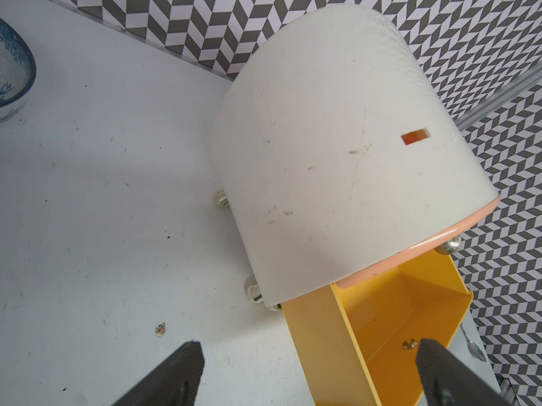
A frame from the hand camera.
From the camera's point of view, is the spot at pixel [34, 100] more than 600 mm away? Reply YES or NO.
NO
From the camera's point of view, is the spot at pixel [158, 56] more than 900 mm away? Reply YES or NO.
NO
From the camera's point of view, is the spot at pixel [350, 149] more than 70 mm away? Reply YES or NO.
YES
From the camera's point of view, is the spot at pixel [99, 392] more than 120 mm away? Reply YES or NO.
YES
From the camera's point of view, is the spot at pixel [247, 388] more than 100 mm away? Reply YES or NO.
YES
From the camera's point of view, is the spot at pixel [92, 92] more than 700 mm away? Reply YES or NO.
NO
